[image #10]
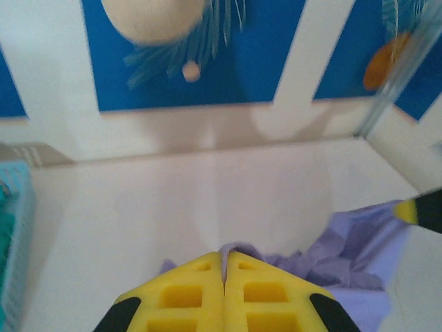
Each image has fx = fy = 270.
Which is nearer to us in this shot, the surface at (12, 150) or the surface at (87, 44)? The surface at (87, 44)
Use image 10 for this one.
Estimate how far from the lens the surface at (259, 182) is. 66.7 centimeters
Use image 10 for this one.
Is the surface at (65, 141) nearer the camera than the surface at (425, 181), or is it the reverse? The surface at (65, 141)
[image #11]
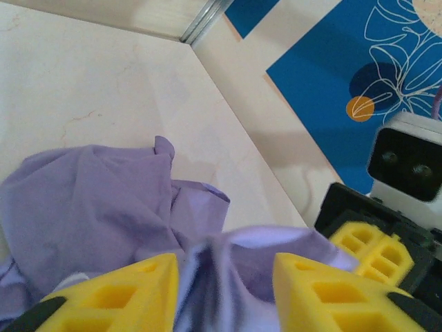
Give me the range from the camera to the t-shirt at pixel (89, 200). 27.4 centimeters
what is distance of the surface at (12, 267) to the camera 25.7 centimeters
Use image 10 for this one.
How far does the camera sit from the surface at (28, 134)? 52.9 centimeters
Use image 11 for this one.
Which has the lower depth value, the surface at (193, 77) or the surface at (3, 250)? The surface at (3, 250)
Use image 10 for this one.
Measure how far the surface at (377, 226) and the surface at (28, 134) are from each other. 64.6 centimeters
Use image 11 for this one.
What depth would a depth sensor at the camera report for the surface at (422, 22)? 54.9 centimeters
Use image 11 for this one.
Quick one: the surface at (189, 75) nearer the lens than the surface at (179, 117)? No
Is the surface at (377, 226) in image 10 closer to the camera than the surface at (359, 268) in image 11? No
